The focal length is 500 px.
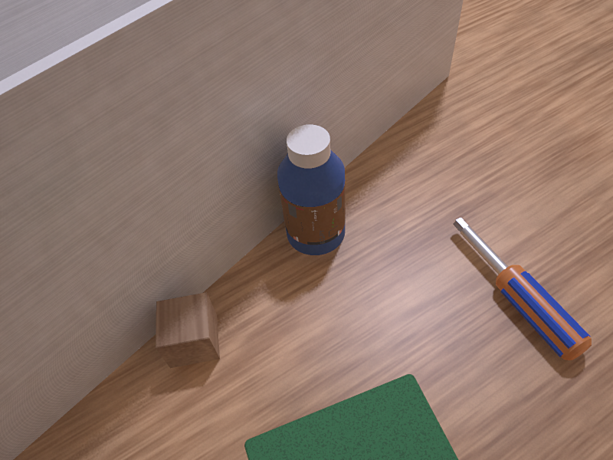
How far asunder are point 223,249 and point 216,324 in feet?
0.188

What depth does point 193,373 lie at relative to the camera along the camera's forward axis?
360 mm

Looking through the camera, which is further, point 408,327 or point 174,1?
point 408,327

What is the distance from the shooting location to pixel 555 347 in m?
0.341

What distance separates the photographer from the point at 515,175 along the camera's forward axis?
453mm

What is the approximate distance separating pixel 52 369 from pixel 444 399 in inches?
10.00

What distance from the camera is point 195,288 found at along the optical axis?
390 mm

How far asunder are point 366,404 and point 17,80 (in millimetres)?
245

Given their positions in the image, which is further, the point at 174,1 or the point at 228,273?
the point at 228,273

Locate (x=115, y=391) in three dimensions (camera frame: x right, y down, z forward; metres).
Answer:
(-0.135, 0.114, 0.356)

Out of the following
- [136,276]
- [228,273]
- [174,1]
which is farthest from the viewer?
[228,273]

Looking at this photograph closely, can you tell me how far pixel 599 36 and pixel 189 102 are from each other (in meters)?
0.509

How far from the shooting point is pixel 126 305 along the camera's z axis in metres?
0.338

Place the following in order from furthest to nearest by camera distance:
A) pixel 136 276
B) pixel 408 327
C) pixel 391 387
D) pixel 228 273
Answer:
1. pixel 228 273
2. pixel 408 327
3. pixel 136 276
4. pixel 391 387

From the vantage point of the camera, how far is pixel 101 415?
1.137ft

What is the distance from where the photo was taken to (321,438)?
0.289 meters

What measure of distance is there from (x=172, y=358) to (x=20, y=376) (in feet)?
0.305

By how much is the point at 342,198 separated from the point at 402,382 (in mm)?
140

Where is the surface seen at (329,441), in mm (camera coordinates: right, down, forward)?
(13, 121, 288)

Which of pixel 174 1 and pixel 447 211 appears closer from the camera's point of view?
pixel 174 1

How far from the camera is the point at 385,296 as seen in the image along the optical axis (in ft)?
1.272

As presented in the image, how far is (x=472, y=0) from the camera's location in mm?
631

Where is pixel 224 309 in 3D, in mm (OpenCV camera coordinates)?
(-64, 61, 390)
